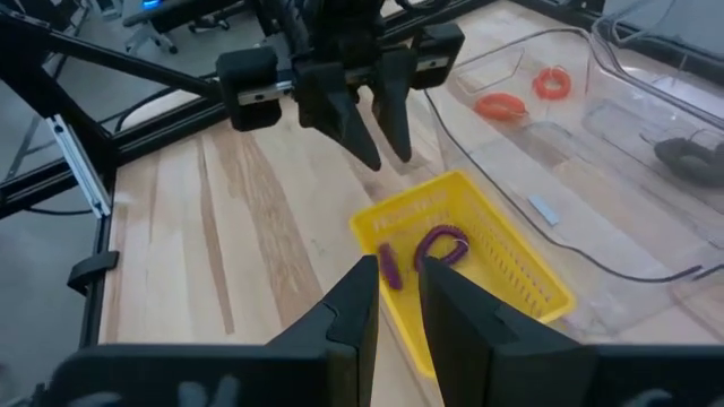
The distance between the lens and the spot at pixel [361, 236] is 0.313m.
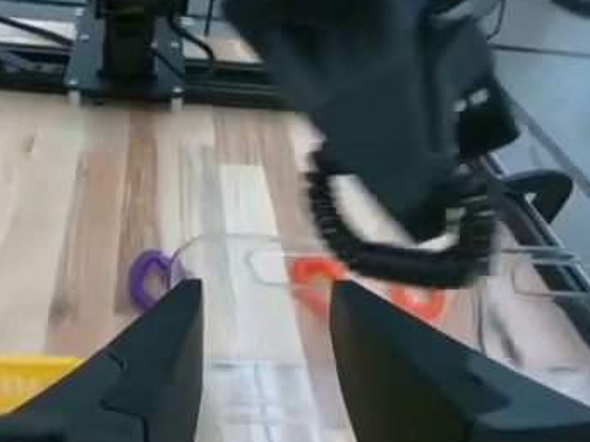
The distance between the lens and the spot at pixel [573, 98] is 3.188m.
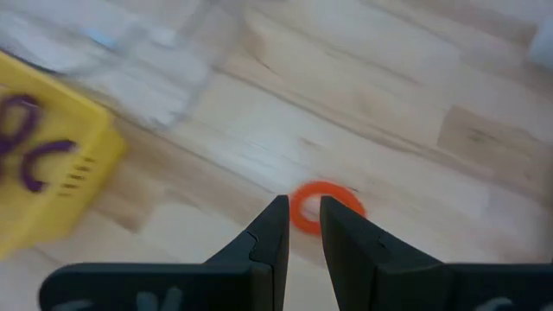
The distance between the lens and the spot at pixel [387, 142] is 0.235m.
